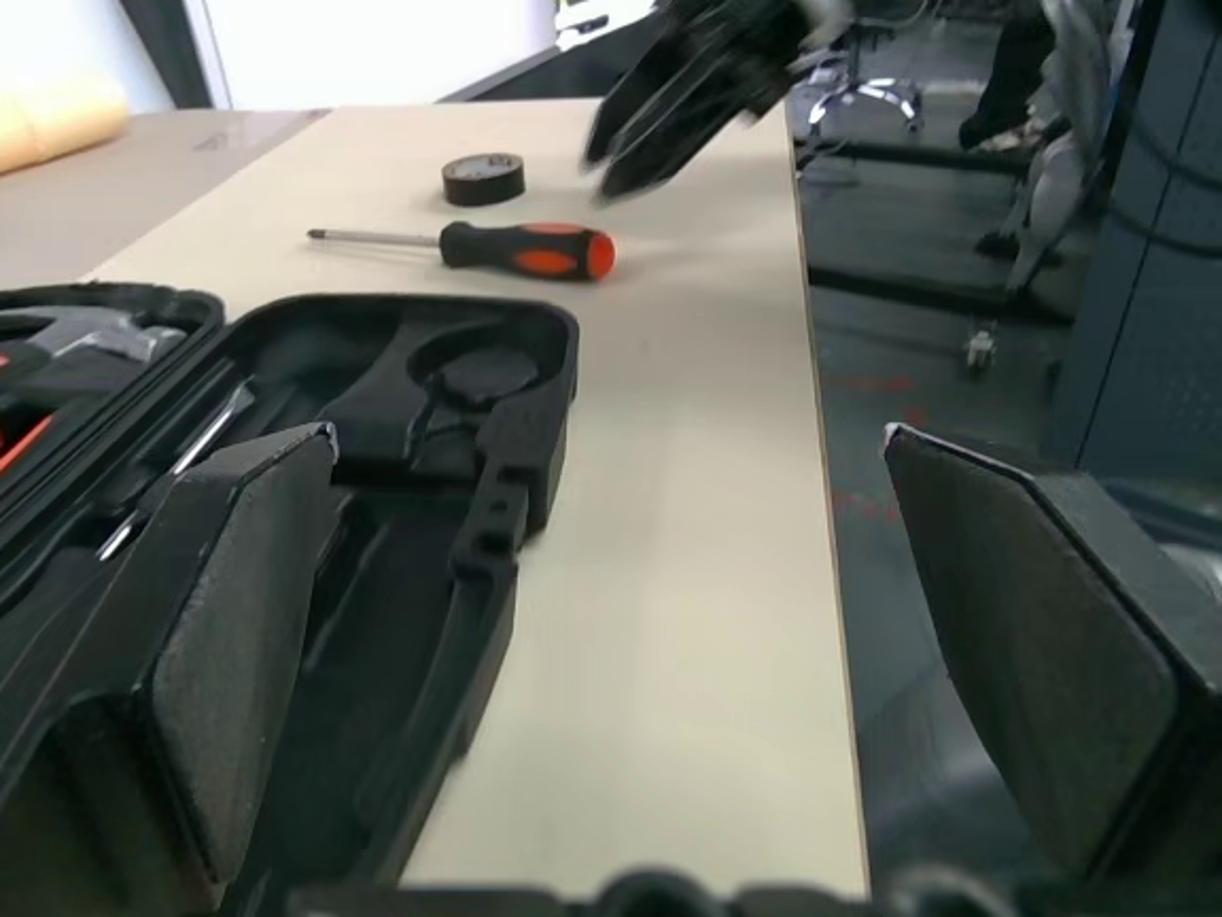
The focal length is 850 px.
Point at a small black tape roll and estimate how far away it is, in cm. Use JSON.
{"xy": [484, 179], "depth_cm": 49.0}
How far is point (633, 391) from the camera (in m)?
0.31
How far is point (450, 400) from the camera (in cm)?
28.2
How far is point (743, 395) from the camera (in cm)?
29.9
